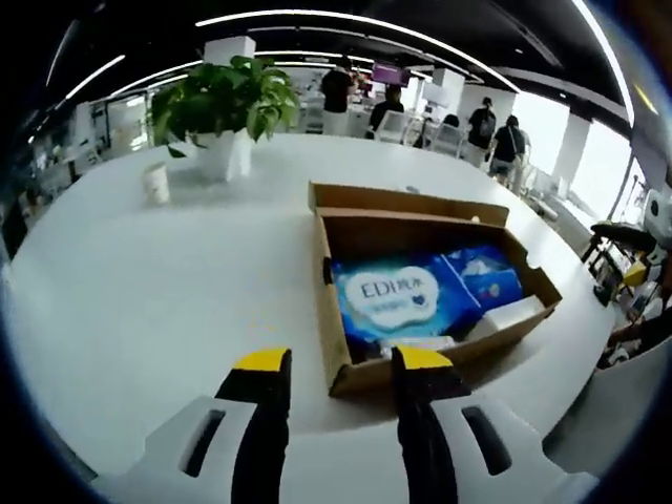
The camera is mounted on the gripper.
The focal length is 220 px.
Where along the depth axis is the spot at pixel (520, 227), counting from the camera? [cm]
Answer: 52 cm or so.
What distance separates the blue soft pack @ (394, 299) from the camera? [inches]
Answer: Maybe 9 in.
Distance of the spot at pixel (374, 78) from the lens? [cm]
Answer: Roughly 248 cm from the viewpoint.
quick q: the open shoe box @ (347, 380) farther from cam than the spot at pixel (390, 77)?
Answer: No.
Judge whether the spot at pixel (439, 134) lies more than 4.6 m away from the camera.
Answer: No.
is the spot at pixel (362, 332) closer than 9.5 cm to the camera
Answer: No.
